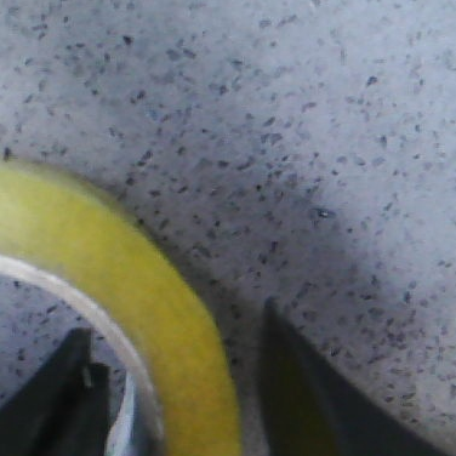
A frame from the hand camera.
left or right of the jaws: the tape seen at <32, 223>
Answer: Pretty sure it's left.
